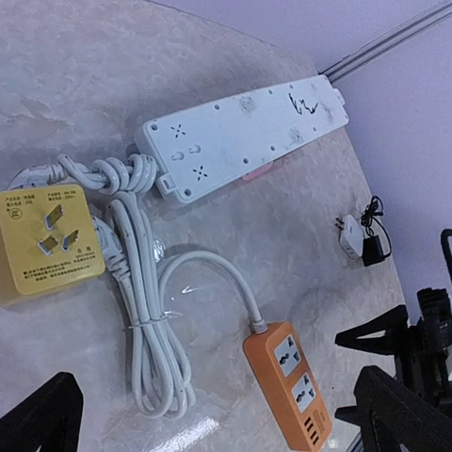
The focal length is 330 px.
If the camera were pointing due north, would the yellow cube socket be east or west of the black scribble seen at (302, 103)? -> west
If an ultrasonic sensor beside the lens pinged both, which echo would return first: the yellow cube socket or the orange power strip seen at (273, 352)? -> the yellow cube socket
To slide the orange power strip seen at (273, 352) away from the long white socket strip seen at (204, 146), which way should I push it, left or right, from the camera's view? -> right
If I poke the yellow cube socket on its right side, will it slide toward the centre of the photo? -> no
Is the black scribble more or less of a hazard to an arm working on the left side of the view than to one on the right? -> less
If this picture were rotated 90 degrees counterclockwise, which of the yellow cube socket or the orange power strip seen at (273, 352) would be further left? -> the yellow cube socket
